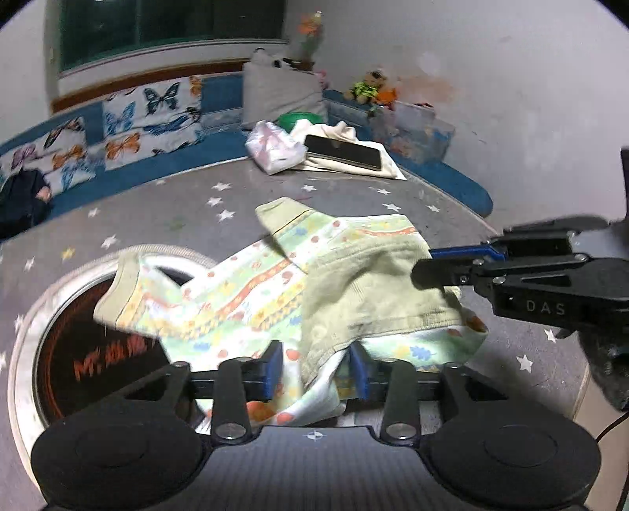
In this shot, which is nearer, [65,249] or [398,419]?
[398,419]

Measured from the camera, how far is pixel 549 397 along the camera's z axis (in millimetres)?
233

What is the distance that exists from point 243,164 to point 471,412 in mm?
564

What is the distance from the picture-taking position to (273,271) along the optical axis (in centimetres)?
32.3

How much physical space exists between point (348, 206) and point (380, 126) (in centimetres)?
136.2

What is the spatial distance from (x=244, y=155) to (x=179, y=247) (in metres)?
1.182

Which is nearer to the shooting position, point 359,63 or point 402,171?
point 402,171

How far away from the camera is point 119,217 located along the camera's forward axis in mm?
376

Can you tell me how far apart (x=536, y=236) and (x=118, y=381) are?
0.354m

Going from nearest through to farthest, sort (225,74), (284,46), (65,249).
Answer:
(65,249) < (225,74) < (284,46)

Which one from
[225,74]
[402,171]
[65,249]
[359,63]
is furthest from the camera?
[359,63]

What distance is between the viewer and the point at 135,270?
0.299 metres

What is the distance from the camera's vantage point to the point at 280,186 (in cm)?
47.8

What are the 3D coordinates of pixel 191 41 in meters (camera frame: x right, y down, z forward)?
(-1.040, -1.956, 1.664)

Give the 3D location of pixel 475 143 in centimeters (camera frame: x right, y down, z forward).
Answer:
(91.6, -76.3, 137.3)

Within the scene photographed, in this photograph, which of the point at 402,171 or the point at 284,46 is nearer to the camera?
the point at 402,171

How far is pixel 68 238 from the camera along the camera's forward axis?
330mm

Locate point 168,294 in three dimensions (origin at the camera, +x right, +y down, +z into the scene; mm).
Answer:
(-157, 19, 282)

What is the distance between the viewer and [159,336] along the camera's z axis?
24.9 cm

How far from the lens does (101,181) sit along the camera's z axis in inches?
43.41

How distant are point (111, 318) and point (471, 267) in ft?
1.054

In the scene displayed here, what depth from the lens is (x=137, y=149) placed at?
1.272 meters

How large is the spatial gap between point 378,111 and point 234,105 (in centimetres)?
91.9
